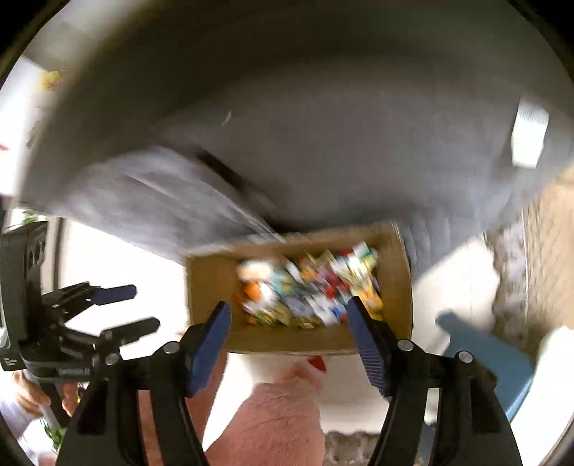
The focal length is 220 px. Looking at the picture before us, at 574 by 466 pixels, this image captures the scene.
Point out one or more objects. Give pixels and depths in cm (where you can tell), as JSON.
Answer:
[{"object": "blue plastic stool", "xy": [484, 351]}, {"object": "trash", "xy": [308, 290], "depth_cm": 48.9}]

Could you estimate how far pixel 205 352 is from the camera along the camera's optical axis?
0.261 ft

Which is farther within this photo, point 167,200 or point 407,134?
point 167,200

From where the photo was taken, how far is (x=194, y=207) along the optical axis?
8.39 inches

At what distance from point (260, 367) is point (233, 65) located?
77.4 cm

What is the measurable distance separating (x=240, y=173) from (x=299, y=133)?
0.199ft

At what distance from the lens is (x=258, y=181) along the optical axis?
0.17m

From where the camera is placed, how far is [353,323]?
0.351 feet

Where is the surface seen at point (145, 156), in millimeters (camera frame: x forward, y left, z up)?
(111, 93, 60)

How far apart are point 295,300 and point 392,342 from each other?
16.94 inches

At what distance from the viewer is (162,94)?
0.228 ft

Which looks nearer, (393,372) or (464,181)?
(393,372)

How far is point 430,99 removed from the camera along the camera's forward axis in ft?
0.25

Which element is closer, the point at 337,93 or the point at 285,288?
the point at 337,93

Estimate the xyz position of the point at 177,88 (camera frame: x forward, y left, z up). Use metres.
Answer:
(0.068, 0.049, 0.071)

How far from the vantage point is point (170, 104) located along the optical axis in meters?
0.08

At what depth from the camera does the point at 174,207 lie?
8.26 inches

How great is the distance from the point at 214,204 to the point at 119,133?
0.416 ft
